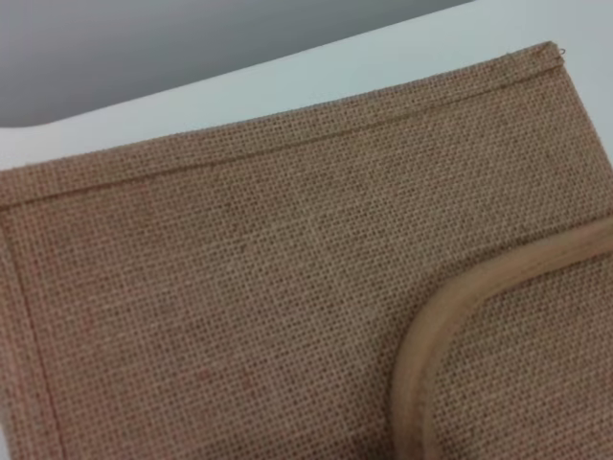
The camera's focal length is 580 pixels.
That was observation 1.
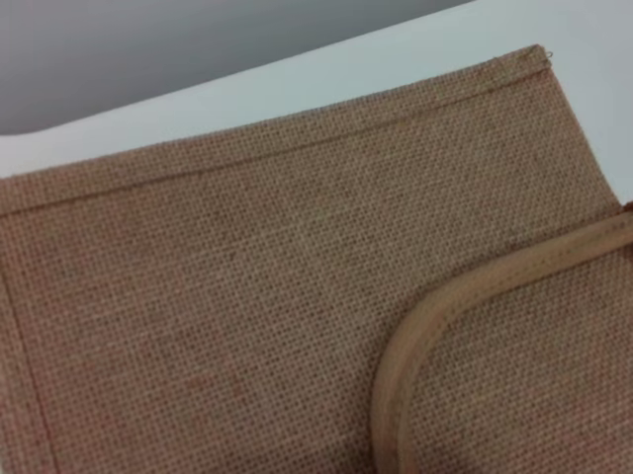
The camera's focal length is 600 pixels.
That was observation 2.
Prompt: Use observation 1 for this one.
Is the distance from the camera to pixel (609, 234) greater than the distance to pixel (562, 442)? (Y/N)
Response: Y

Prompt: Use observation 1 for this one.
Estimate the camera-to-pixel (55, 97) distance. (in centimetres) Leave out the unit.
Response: 29.5

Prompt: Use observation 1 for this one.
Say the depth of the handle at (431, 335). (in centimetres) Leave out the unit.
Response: 20.7

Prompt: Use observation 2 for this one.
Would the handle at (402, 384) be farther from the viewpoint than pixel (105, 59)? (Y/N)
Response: N

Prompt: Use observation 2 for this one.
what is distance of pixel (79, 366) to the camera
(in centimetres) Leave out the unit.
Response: 19.7

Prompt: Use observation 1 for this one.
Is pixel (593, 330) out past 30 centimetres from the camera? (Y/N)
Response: N

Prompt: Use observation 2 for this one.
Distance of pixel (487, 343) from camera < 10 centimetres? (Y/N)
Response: N

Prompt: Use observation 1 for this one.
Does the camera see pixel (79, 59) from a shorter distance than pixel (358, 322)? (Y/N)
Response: N

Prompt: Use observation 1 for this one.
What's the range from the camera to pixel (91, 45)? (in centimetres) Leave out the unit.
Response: 28.2

